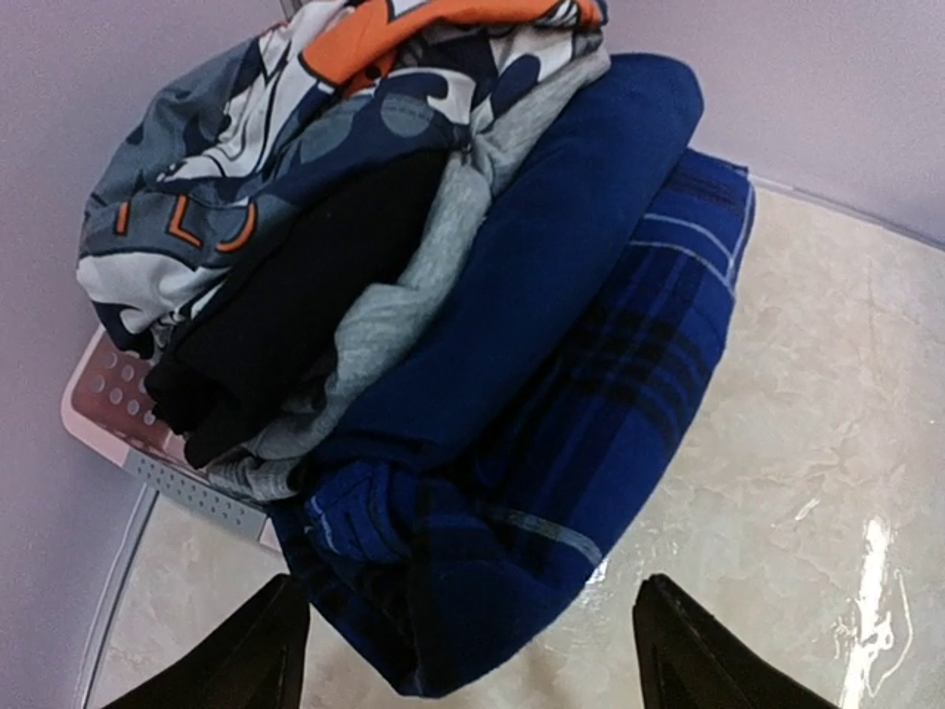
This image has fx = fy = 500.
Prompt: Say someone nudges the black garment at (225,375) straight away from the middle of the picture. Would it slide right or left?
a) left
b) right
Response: a

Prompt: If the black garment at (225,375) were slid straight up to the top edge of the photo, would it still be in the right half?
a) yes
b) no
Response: b

